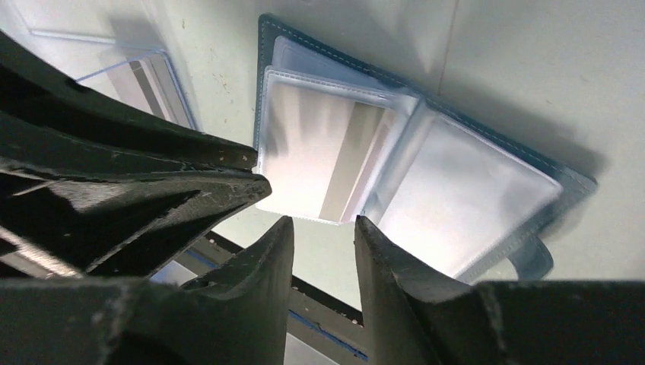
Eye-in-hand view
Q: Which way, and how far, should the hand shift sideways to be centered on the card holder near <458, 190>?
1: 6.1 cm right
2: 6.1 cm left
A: 1
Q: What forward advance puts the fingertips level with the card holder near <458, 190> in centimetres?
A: 1.0 cm
